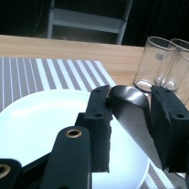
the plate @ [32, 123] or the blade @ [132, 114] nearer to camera the blade
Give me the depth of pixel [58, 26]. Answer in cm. 215.2 cm
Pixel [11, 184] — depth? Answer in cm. 5.2 cm
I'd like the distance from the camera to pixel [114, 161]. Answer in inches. 10.0 in
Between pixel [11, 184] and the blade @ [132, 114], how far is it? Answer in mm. 59 mm
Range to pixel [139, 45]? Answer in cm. 247.7 cm
